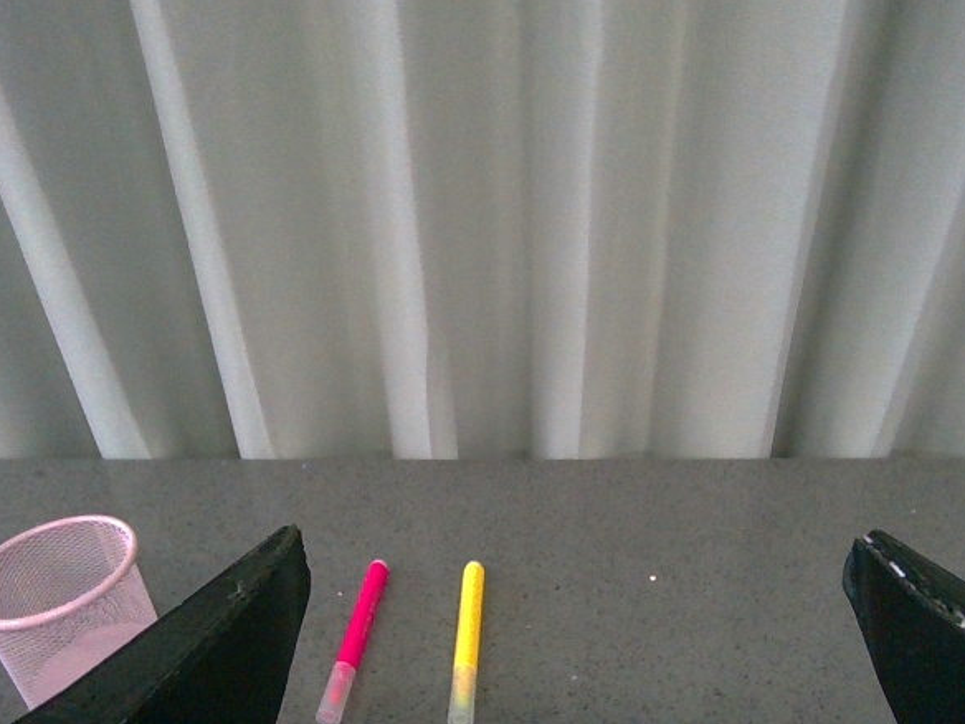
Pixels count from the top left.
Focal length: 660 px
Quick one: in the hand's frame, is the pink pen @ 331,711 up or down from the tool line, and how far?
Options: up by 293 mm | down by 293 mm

down by 293 mm

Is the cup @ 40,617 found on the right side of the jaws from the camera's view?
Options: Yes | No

No

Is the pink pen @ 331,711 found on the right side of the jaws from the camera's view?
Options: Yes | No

No

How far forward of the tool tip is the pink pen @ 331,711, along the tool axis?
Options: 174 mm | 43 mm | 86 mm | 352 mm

174 mm

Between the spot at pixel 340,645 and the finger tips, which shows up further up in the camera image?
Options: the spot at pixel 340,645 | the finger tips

the finger tips

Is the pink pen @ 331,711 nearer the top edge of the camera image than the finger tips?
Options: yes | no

no

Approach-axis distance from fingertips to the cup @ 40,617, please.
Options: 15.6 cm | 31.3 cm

15.6 cm

